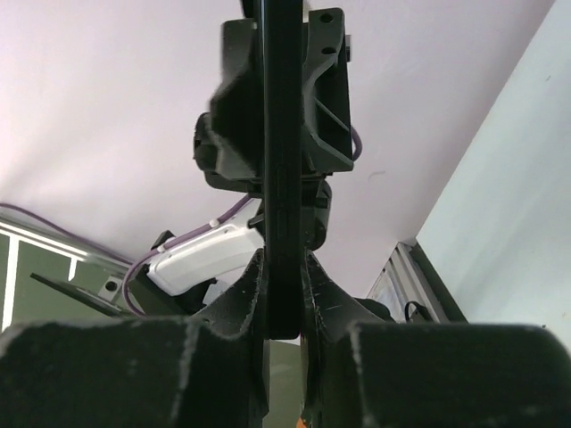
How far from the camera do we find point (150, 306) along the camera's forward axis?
44.4 cm

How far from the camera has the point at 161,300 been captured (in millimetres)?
436

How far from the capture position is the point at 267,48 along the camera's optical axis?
104 millimetres

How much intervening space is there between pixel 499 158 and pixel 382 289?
35.6 cm

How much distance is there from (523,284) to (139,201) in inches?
27.93

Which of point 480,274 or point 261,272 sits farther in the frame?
point 480,274

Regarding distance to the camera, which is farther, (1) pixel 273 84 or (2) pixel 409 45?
(2) pixel 409 45

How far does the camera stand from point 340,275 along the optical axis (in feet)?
2.664

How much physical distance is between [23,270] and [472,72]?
1067 mm

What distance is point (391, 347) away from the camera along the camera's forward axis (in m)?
0.033

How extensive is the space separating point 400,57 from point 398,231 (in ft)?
1.135

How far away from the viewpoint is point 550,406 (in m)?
0.030

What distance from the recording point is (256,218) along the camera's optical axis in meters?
0.359

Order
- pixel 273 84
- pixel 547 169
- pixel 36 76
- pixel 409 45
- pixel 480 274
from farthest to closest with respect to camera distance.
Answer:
pixel 36 76, pixel 409 45, pixel 480 274, pixel 547 169, pixel 273 84

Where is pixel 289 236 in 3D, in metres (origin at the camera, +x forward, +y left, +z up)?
(0.115, 0.000, -0.007)

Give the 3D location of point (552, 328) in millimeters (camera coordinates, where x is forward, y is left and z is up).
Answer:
(342, -261, -111)

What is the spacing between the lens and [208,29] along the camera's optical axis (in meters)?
0.618
